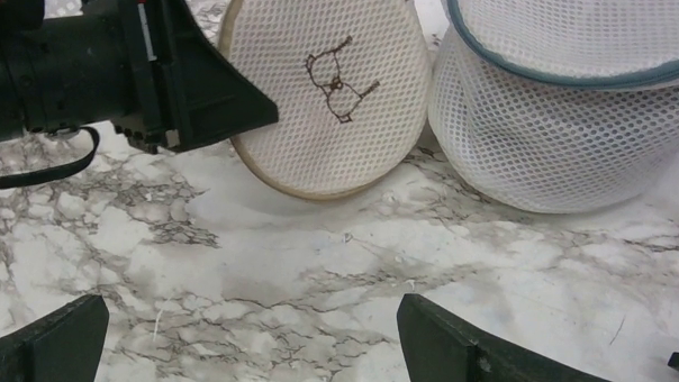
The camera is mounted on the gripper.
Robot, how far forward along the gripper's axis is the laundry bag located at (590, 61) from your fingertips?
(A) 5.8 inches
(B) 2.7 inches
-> A
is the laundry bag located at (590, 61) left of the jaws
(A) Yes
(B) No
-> B
